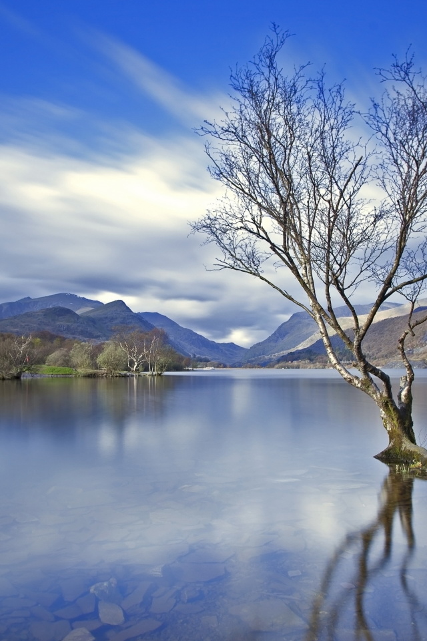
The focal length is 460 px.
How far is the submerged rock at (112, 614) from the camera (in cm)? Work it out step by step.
Edges: (98, 613), (123, 613)
Real size ≈ 28.4 cm
Size in pixels = 123 - 98 = 25 px
Depth = focal length × real size / size in pixels = 460 × 28.4 / 25 = 522.6 cm
